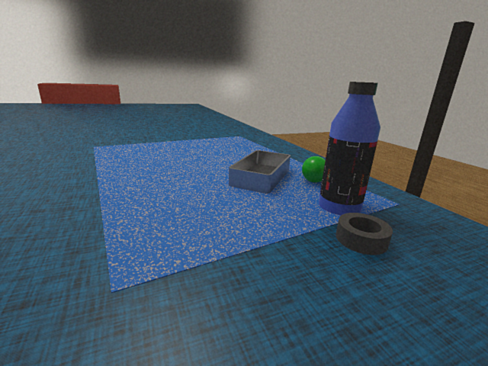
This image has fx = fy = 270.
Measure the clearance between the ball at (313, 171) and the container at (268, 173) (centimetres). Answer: 2.9
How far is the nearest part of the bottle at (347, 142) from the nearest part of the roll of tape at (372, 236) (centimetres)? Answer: 2.5
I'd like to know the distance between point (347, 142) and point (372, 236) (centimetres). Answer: 10.9
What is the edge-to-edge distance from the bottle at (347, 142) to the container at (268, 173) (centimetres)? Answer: 7.0
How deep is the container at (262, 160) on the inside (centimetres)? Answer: 2.6
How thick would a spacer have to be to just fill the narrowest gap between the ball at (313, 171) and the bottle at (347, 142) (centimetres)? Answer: 4.0
